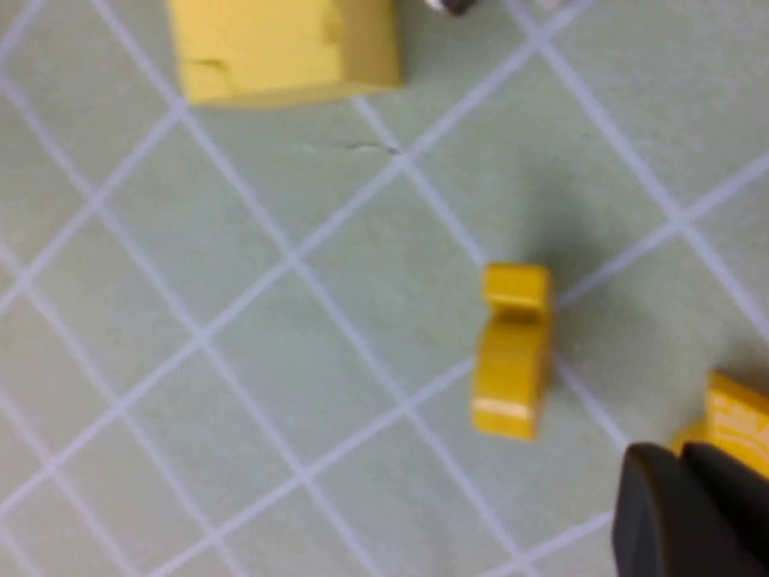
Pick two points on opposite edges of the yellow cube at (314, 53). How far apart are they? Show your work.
Physical span ≈ 4.6 cm
Endpoints: (177, 53), (395, 53)
Span in pixels = 395 - 177 = 218 px
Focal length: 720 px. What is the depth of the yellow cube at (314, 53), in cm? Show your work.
Depth = focal length × physical span / span in pixels = 720 × 4.6 / 218 = 15.2 cm
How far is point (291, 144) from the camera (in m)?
0.177
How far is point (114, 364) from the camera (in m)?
0.214
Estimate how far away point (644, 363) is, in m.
0.159
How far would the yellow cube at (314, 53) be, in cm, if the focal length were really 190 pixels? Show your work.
Depth = focal length × physical span / span in pixels = 190 × 4.6 / 218 = 4.0 cm
